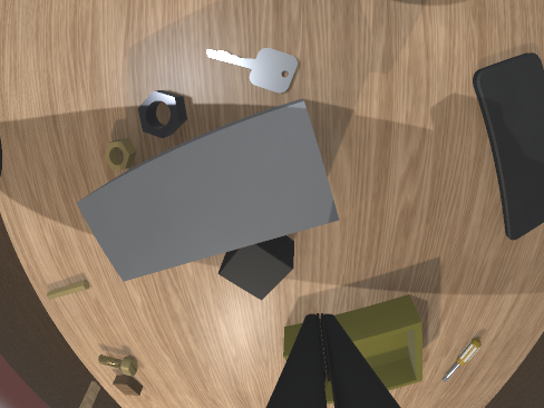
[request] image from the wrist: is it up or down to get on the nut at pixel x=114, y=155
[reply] up
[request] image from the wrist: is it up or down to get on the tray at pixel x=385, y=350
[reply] down
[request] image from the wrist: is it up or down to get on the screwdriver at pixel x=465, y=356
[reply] down
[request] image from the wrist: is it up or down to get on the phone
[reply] up
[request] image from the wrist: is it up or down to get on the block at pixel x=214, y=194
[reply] up
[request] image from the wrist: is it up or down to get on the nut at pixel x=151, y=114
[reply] up
